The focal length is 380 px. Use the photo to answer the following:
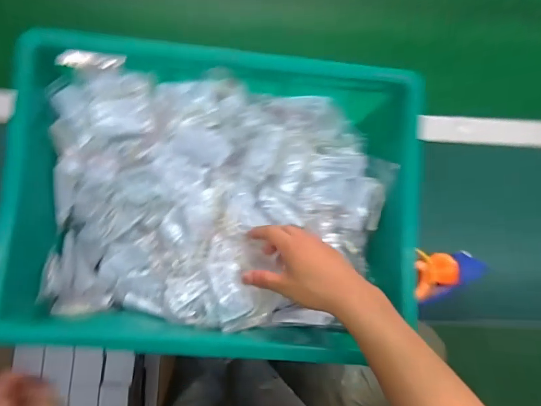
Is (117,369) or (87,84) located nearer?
(87,84)

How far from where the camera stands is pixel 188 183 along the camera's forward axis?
19.49 inches

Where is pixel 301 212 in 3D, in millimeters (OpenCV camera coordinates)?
(39, 14, 510)

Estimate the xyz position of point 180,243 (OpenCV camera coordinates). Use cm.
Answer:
(-12.4, 5.5, 51.0)

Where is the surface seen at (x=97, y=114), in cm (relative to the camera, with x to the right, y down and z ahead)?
(-21.6, -10.9, 46.0)

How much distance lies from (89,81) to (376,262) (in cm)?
42.4

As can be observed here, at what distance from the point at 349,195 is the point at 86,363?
791 mm

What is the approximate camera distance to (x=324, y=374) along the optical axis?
1.019 metres

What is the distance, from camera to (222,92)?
495 millimetres

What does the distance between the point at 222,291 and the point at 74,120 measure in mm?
286

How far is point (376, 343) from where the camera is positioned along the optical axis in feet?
1.170

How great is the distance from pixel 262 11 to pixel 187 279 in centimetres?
66.7

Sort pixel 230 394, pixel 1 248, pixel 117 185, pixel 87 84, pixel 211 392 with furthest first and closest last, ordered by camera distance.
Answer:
pixel 230 394 → pixel 211 392 → pixel 117 185 → pixel 87 84 → pixel 1 248

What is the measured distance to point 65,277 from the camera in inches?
19.78

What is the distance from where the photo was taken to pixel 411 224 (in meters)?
0.468

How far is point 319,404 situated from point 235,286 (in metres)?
0.746

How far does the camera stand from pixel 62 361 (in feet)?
2.948

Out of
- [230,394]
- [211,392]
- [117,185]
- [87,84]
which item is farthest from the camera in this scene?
[230,394]

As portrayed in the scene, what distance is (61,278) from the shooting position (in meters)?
0.500

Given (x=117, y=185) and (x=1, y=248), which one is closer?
(x=1, y=248)

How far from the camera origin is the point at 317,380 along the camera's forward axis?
3.405ft

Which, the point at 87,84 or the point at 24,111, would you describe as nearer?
the point at 24,111

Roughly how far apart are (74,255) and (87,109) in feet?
0.659
